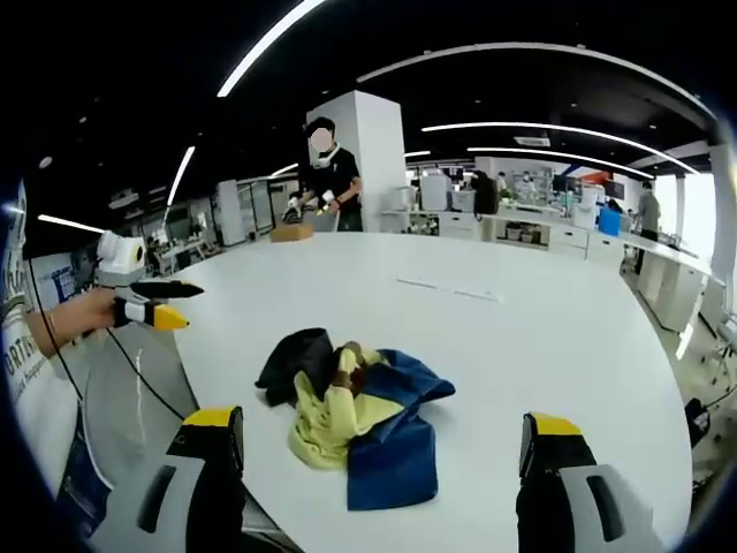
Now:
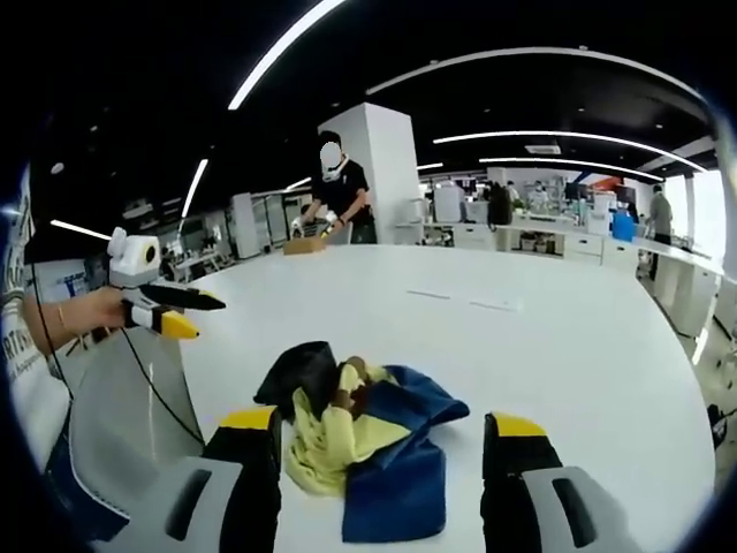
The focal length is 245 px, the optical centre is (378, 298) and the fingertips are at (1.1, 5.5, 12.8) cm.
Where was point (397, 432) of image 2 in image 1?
[392, 408]
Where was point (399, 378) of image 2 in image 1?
[391, 360]
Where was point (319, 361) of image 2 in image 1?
[318, 346]
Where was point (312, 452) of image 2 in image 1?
[316, 429]
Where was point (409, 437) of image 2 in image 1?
[402, 412]
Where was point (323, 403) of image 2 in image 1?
[324, 385]
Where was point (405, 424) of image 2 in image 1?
[399, 401]
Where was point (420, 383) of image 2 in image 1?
[411, 365]
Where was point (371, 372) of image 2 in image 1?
[366, 356]
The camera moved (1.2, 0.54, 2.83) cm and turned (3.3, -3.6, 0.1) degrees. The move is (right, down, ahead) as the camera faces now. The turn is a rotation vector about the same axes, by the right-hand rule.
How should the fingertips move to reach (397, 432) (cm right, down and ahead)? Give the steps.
Match in image 1: (392, 408)
Lens distortion: significant, but it mostly cancels in the depth
Without the rotation = (392, 408) rotated by (-3.3, 3.6, -0.1) degrees = (408, 426)
Disparity in x = 408 - 397 = 11 px
Pixels from centre = 408 - 378 = 30 px
Depth = (focal length * move right - pixels from centre * move ahead) / disparity = (245 * 1.2 - 30 * 2.83) / 11 = (294 - 84.9) / 11 = 209.1 / 11 = 19.0 cm
Right of the camera: about 1.7 cm
Down from the camera: about 11.7 cm
Offset = (right, down, depth) - fingertips = (1.7, 11.7, 19.0) - (1.1, 5.5, 12.8) = (0.6, 6.2, 6.2) cm
Between the fingers? no
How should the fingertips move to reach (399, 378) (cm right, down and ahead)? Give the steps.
Match in image 1: (391, 360)
Lens distortion: small
Without the rotation = (391, 360) rotated by (-3.3, 3.6, -0.1) degrees = (407, 376)
Disparity in x = 407 - 399 = 8 px, too small to triangulate
Estimated depth: about 25.7 cm
Right of the camera: about 2.3 cm
Down from the camera: about 8.7 cm
Offset = (right, down, depth) - fingertips = (2.3, 8.7, 25.7) - (1.1, 5.5, 12.8) = (1.2, 3.2, 12.9) cm
Between the fingers? no
